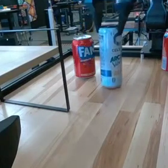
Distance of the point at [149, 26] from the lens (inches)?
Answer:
The camera is 27 in from the point at [149, 26].
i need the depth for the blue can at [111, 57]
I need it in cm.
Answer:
Estimated at 50 cm.
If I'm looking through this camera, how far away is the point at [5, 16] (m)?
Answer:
Around 4.09 m.
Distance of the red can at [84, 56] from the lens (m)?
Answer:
Around 0.58 m.
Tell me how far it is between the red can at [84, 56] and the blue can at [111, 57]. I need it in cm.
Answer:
The distance is about 11 cm.
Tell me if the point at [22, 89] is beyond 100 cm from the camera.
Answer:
No
